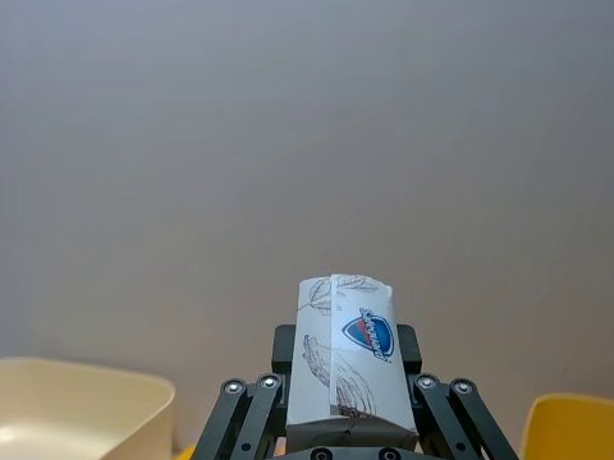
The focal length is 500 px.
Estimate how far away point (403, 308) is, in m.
0.42
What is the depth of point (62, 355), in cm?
55.3
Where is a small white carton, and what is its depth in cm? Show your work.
Location: (347, 390)
Edges: (293, 363), (401, 360)
Size in pixels = sqrt((401 - 293)^2 + (363 - 360)^2) = 108 px
Real size: about 3.2 cm
Depth = focal length * real size / size in pixels = 500 * 3.2 / 108 = 14.8 cm
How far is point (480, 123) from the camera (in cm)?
37.6
